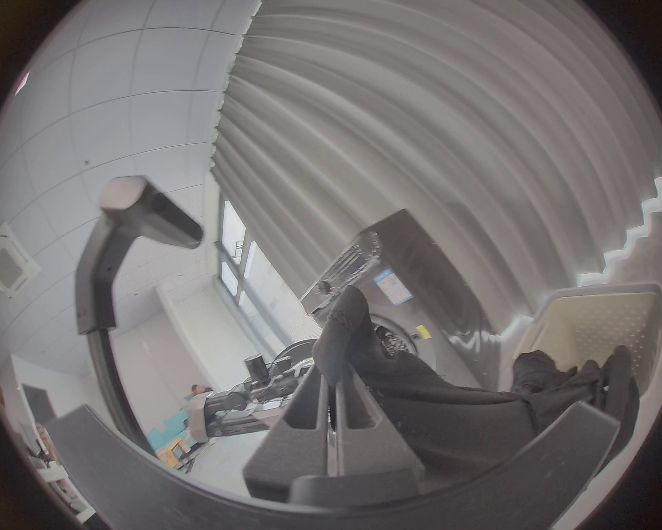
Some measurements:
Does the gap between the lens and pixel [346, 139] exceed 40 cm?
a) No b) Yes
b) Yes
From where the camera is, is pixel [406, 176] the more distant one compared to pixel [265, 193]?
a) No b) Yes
a) No
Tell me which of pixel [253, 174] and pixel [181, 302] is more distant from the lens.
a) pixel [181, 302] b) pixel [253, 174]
a) pixel [181, 302]
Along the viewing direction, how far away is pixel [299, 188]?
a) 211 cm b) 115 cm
b) 115 cm
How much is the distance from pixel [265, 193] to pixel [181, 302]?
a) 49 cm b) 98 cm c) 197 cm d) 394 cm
d) 394 cm
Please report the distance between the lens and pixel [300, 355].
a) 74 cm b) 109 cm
a) 74 cm
